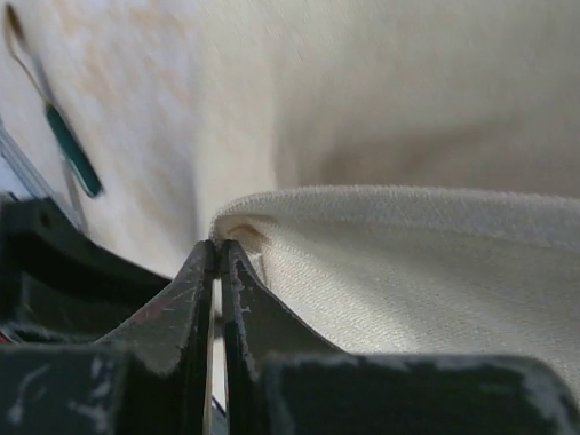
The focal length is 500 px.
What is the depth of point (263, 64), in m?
0.175
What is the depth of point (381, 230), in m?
0.126
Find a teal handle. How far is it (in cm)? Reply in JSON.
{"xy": [73, 152], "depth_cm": 39.7}
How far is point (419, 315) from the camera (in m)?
0.136
